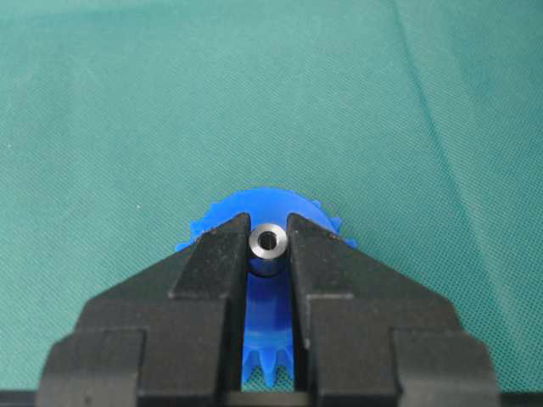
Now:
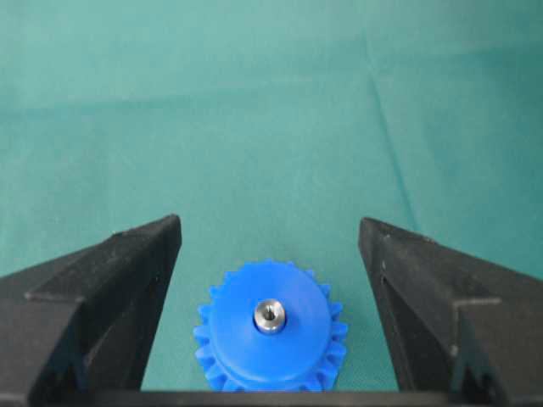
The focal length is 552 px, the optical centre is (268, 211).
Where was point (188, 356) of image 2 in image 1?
hidden
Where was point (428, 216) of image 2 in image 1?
[459, 139]
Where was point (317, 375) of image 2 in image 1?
hidden
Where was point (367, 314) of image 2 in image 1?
[388, 253]
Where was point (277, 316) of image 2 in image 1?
[278, 245]
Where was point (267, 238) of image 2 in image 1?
[265, 166]
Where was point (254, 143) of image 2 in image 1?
[249, 57]
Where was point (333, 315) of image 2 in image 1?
hidden
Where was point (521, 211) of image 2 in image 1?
out of view
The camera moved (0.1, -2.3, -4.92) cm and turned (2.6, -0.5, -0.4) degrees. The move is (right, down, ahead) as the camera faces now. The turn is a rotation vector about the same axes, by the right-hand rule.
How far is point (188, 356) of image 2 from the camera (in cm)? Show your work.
Match in image 1: hidden, so can't triangulate
Depth by eye ~ 25.8 cm
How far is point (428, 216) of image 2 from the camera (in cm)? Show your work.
Match in image 1: (459, 139)
Lens distortion: small
With the camera's turn undone = (459, 139) rotated by (-2.6, 0.5, 0.4) degrees = (464, 166)
Disparity in y = 166 - 216 = -50 px
Pixels from centre = 166 - 211 = -45 px
Depth = (focal length * move down - pixels from centre * move ahead) / disparity = (552 * (-2.3) - (-45) * (-4.92)) / (-50) = (-1269.6 - 221.4) / (-50) = -1491 / (-50) = 29.8 cm
